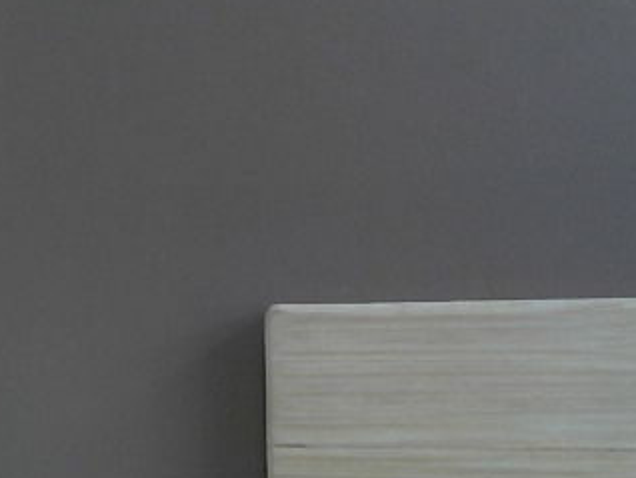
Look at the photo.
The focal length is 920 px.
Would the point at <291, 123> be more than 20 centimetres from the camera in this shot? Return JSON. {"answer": true}
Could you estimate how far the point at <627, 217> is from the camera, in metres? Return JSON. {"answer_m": 0.281}
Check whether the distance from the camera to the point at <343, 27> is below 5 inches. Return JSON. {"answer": false}
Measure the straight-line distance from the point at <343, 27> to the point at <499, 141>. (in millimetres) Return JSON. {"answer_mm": 60}
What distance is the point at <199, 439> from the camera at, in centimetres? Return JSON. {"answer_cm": 28.8}
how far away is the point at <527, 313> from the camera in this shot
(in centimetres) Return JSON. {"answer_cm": 26.6}
